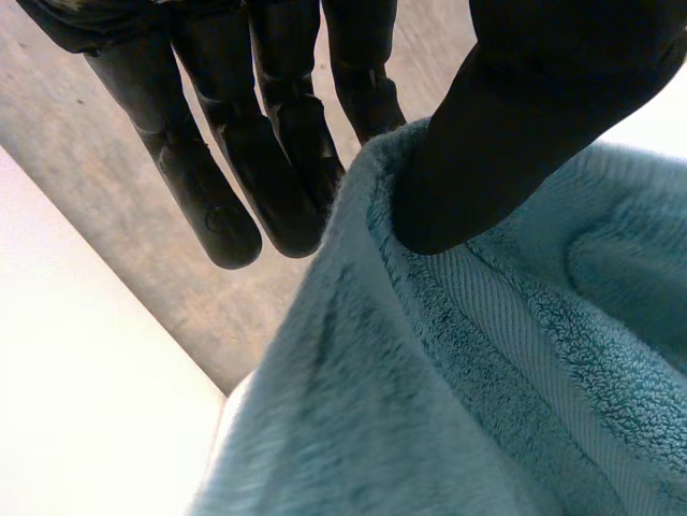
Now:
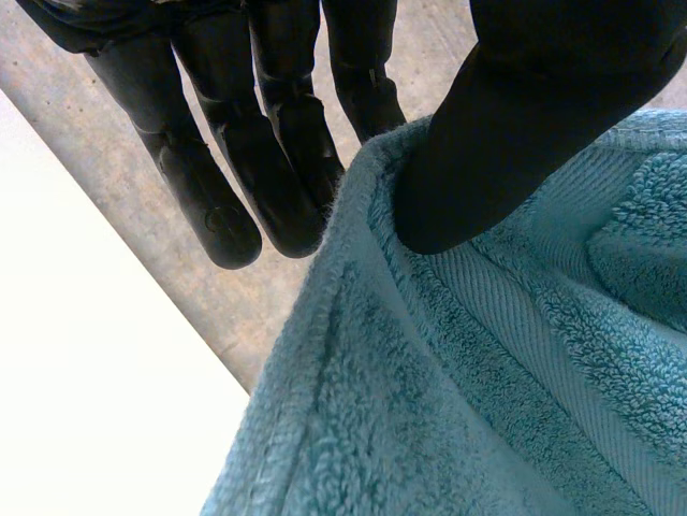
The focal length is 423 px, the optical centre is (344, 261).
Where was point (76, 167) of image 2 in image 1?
[8, 138]
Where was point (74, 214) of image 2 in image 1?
[7, 188]
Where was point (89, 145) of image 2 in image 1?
[21, 115]
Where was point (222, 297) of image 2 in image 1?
[171, 272]
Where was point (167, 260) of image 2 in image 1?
[112, 236]
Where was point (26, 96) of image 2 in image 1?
out of view
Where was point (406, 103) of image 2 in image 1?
hidden
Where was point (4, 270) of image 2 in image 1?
out of view
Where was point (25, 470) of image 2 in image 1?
out of view
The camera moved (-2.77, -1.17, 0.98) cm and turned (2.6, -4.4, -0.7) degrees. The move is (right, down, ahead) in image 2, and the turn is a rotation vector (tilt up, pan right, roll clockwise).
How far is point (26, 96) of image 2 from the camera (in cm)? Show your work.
Same point in image 1: out of view, so can't triangulate
Estimated depth ≈ 58.6 cm
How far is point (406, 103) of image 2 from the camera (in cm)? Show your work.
Same point in image 1: hidden, so can't triangulate
Estimated depth ≈ 61.6 cm
